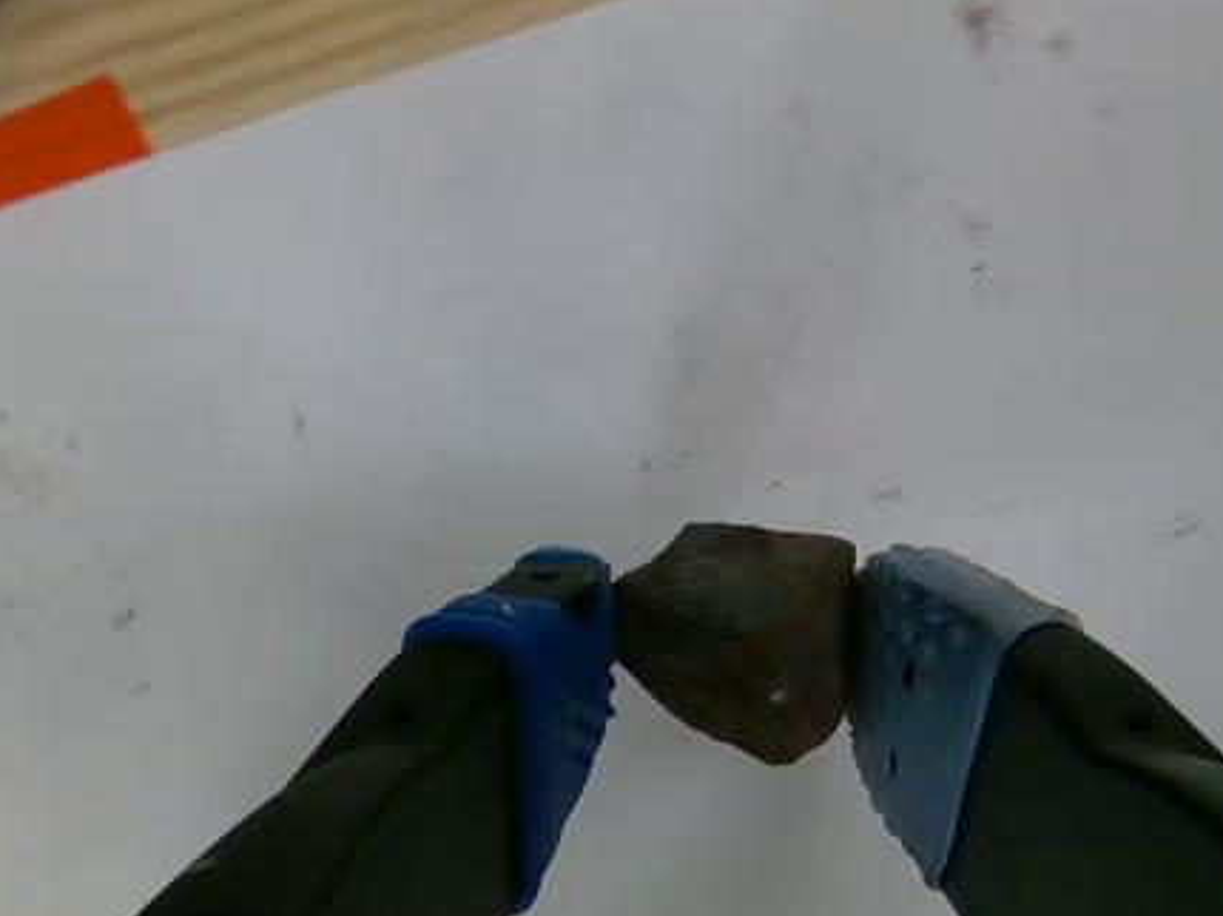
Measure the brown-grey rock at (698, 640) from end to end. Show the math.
Actual size: about 2.6 cm
Endpoints: (618, 635), (845, 650)
Size in the image = sqrt((845 - 618)^2 + (650 - 635)^2) = 227 px
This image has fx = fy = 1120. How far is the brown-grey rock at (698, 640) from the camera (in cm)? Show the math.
Distance = focal length * actual size / size in the image = 1120 * 2.6 / 227 = 12.8 cm
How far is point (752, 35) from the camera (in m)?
0.11
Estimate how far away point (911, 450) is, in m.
0.13
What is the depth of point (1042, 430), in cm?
13.0
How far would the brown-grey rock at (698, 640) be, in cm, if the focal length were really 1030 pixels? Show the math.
Distance = focal length * actual size / size in the image = 1030 * 2.6 / 227 = 11.8 cm
